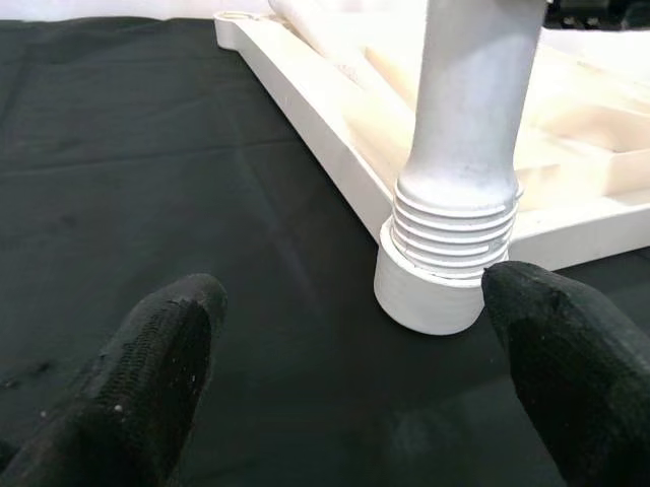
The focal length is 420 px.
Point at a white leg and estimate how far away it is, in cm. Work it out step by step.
Location: (448, 228)
Edges: (411, 152), (513, 172)
Apparent span = √((513 − 411)² + (172 − 152)²) = 104 px
Real span ≈ 3.7 cm
Depth = focal length × real span ÷ apparent span = 420 × 3.7 ÷ 104 = 14.9 cm
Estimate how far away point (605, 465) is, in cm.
6.2
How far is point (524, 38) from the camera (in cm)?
11.4
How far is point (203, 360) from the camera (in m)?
0.08
